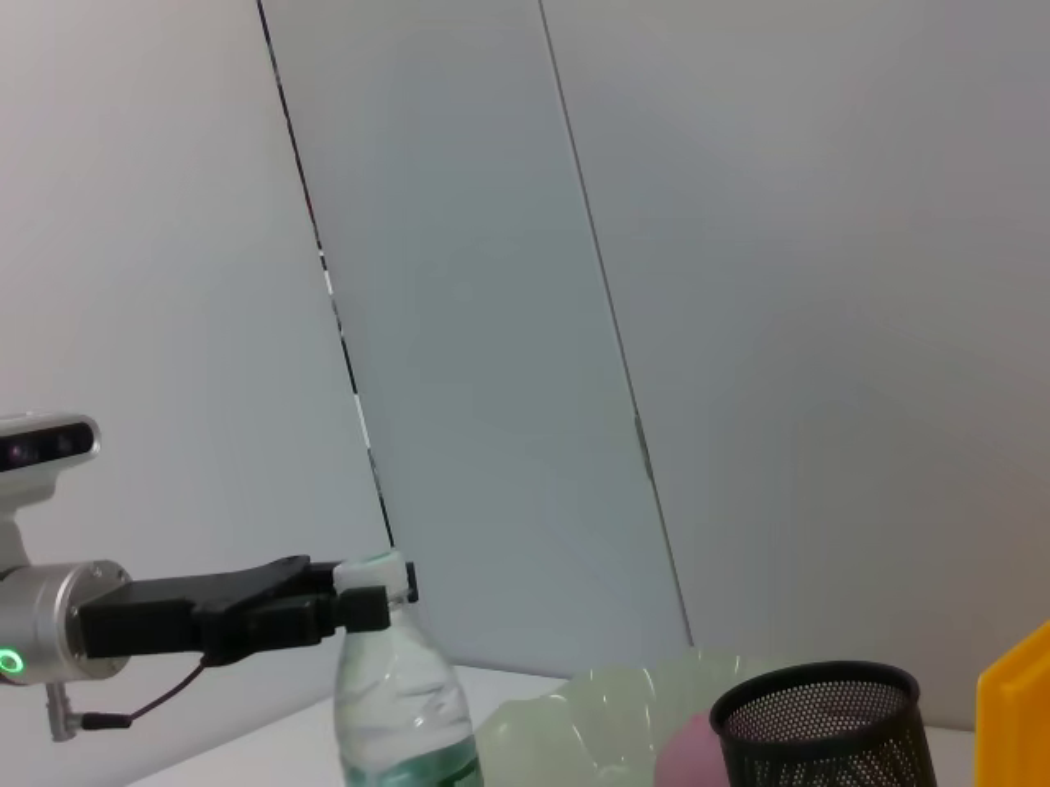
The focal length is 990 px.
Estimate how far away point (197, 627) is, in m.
0.42
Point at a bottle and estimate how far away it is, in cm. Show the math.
Pixel: (402, 717)
Endpoints: (336, 689), (450, 665)
Size in the image = sqrt((450 - 336)^2 + (689 - 665)^2) = 116 px
Actual size ≈ 5.1 cm
Depth = focal length * actual size / size in the image = 990 * 5.1 / 116 = 43.5 cm
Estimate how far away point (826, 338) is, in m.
0.60
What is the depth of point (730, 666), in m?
0.62
